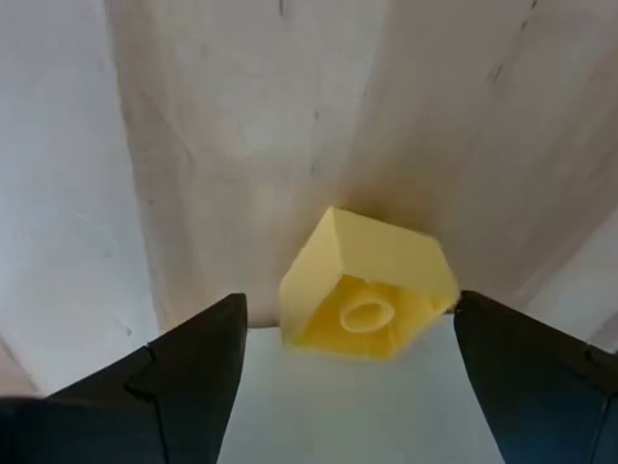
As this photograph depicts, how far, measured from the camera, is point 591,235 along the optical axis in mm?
121

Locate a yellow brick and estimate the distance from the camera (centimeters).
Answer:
[367, 284], 9.7 centimeters

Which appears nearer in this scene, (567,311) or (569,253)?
(569,253)

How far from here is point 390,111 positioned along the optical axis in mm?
87

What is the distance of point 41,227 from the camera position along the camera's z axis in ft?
0.330

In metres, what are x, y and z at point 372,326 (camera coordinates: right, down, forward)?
(0.016, 0.024, 0.106)

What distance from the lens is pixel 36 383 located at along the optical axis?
0.496 feet

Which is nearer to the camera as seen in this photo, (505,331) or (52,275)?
(505,331)

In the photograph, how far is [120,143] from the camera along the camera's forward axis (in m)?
0.087

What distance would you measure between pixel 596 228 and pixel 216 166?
109 mm

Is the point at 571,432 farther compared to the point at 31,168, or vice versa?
the point at 31,168

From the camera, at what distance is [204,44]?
0.075 m

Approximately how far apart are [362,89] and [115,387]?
68mm

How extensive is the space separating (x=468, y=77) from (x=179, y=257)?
0.082 m

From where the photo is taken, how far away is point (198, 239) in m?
0.108

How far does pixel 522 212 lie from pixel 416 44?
0.059 meters

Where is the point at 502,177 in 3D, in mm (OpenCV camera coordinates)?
(48, -14, 102)

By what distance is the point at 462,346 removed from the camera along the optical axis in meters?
0.100
